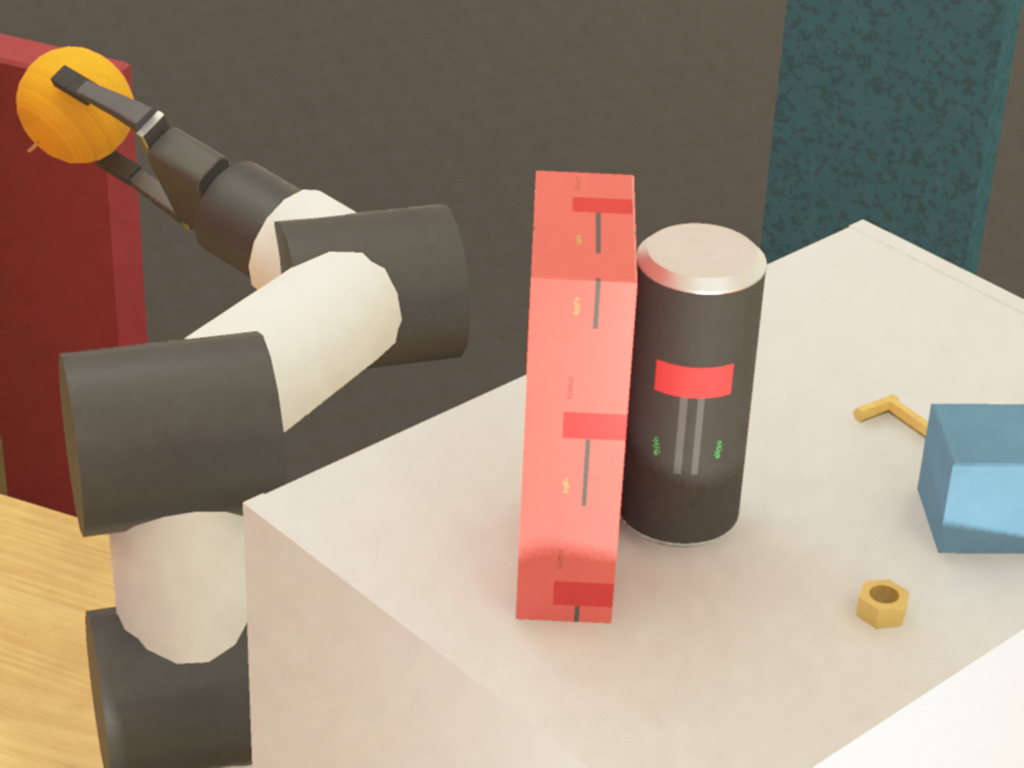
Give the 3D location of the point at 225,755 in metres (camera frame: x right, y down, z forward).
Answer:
(-0.163, 0.211, 1.282)

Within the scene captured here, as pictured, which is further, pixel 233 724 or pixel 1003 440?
pixel 233 724

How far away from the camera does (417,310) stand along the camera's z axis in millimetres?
1430

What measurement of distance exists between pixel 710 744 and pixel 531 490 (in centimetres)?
12.1

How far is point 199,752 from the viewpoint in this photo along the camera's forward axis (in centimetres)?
127.3

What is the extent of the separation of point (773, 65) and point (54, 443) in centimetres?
178.5

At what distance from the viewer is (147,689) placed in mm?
1254

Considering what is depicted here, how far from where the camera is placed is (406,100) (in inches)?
148.73

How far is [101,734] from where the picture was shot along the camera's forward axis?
1.298 metres

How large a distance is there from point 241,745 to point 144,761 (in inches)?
2.16

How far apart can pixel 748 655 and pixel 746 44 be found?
10.504 feet

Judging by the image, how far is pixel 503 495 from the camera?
100.0cm

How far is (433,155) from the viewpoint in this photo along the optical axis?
3.613 m

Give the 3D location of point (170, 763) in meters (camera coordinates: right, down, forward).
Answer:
(-0.193, 0.214, 1.274)

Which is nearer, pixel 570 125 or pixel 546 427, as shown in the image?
pixel 546 427

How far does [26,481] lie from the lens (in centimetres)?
264.4

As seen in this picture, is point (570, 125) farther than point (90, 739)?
Yes
